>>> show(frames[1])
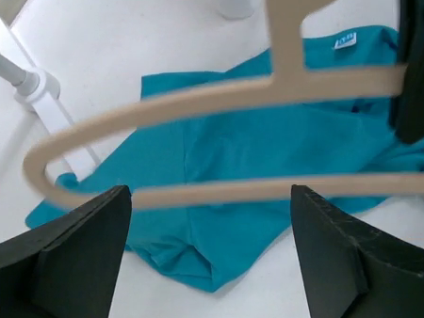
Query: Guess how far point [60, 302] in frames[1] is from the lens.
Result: Somewhere near 0.088 m.
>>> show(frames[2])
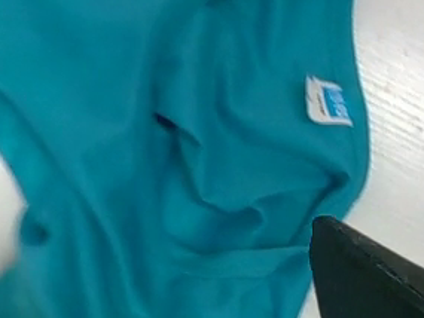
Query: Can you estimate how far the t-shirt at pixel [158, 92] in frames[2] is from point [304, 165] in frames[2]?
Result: I'd say 0.083 m.
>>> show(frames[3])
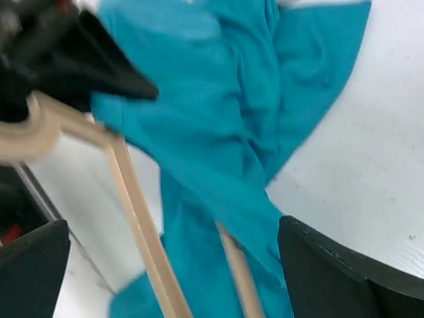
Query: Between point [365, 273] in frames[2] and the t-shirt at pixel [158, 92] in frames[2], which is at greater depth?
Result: That would be the t-shirt at pixel [158, 92] in frames[2].
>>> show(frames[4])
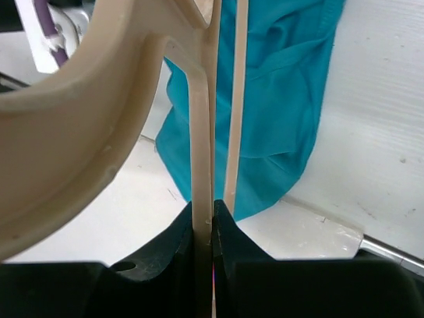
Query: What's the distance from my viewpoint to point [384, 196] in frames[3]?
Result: The camera is 0.330 m from point [384, 196] in frames[3].
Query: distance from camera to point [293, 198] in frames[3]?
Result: I'd estimate 0.358 m.
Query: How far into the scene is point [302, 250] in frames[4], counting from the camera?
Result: The camera is 0.303 m from point [302, 250] in frames[4].
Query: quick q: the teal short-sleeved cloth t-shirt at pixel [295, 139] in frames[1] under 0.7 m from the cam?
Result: yes
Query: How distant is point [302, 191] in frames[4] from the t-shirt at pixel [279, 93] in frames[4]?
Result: Somewhere around 0.096 m.
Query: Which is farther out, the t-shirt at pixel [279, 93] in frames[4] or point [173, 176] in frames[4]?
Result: That's point [173, 176] in frames[4].
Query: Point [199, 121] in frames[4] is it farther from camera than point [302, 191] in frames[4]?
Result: no
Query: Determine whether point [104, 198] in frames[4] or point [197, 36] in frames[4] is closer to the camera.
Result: Point [197, 36] in frames[4] is closer to the camera.
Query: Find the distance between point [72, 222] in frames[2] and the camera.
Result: The camera is 0.284 m from point [72, 222] in frames[2].
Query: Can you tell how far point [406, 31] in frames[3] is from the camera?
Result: Somewhere near 0.390 m.
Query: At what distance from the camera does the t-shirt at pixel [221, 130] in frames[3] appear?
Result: 0.338 m.
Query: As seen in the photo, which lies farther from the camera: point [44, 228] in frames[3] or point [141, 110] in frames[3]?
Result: It's point [141, 110] in frames[3].
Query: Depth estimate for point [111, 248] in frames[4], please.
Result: It's roughly 0.468 m from the lens.
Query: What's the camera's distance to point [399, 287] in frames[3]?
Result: Estimated at 0.076 m.
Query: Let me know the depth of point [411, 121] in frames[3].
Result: 0.349 m or so.
